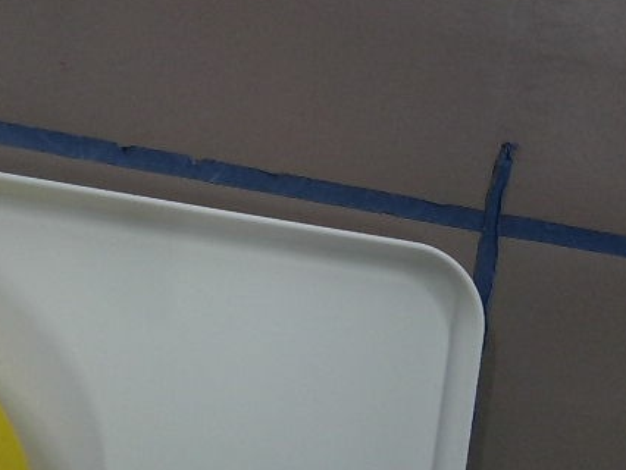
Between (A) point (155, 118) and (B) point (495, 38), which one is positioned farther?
(B) point (495, 38)

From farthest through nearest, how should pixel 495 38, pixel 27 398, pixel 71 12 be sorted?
pixel 495 38 → pixel 71 12 → pixel 27 398

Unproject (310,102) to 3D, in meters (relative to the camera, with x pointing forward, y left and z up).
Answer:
(0.305, 0.001, 0.058)

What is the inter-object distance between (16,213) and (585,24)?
0.269 meters

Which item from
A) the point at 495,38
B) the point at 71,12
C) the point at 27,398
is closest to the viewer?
the point at 27,398

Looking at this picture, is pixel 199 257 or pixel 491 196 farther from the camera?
pixel 491 196

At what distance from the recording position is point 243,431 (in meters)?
0.285

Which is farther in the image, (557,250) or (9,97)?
(557,250)

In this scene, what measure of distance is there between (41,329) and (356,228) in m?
0.140

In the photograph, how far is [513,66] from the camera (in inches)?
12.60

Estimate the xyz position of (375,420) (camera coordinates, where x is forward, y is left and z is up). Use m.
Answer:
(0.293, -0.027, -0.081)

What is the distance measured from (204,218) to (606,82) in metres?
0.196

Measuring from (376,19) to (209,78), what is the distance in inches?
3.14

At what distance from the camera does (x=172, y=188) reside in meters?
0.293

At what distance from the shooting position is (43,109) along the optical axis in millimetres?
290

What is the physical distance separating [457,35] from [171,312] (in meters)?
0.178

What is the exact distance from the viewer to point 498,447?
302 mm

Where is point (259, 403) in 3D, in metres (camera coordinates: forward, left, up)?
(0.288, 0.023, -0.072)

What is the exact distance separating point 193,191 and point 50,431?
11.6 centimetres

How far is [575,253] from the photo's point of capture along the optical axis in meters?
0.315

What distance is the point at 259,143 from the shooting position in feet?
0.986

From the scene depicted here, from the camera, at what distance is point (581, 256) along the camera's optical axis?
31.6 cm

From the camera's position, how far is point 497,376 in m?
0.305
